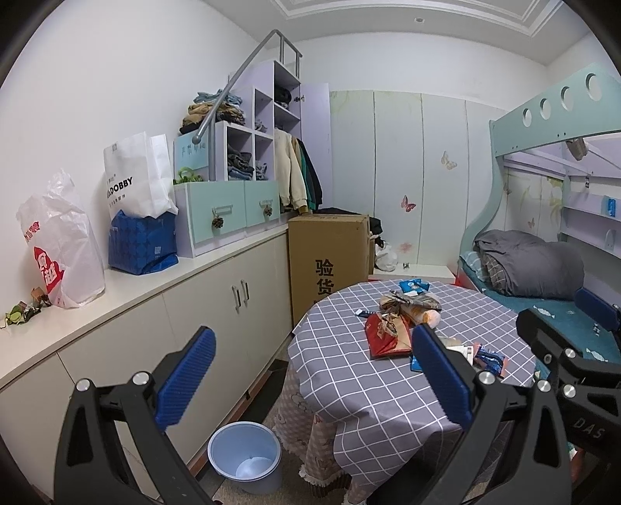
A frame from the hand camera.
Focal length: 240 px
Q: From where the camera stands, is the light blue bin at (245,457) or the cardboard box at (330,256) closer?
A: light blue bin
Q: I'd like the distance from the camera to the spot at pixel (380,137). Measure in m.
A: 1.70
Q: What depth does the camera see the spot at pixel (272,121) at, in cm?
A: 135
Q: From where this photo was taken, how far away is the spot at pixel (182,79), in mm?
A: 939
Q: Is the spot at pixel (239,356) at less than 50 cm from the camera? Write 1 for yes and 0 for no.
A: 0
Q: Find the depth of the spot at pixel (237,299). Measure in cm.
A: 99
